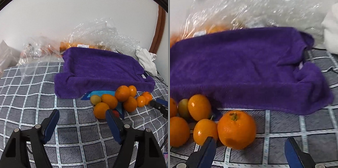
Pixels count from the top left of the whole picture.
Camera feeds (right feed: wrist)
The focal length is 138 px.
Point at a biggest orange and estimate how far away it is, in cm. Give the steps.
Location: (236, 129)
Endpoints: (217, 130), (256, 130)
Apparent size = 256 − 217 = 39 px
Actual size ≈ 4.1 cm
Depth = focal length × actual size ÷ apparent size = 138 × 4.1 ÷ 39 = 14.5 cm
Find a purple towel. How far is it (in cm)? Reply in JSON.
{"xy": [231, 68], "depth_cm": 24.6}
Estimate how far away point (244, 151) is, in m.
0.15
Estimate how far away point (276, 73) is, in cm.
21.5
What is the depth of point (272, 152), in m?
0.14
